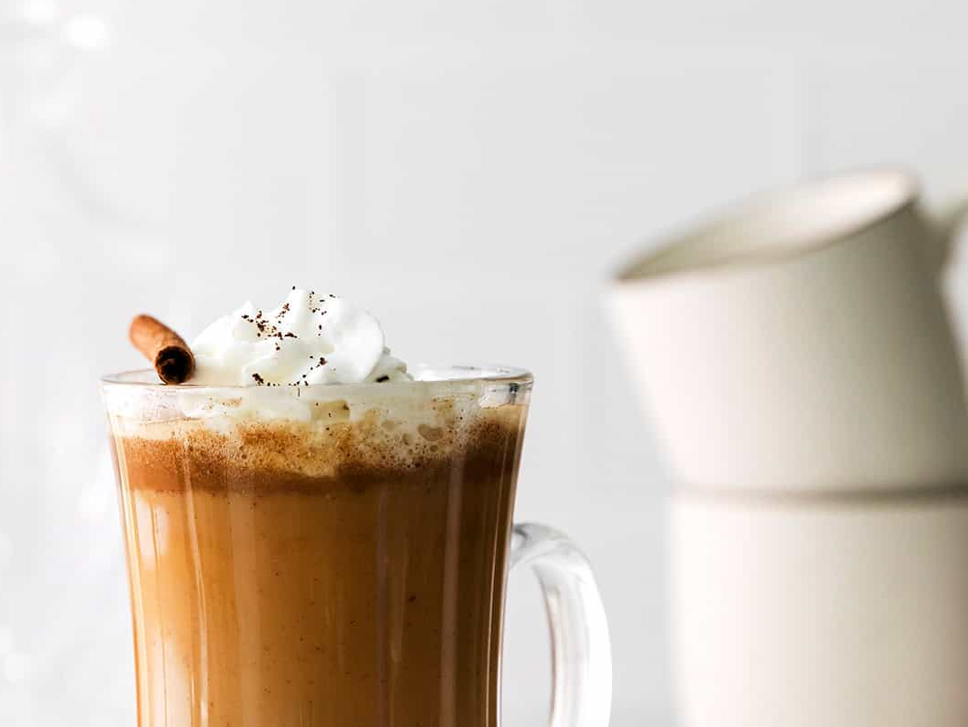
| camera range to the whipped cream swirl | 25.0 inches |
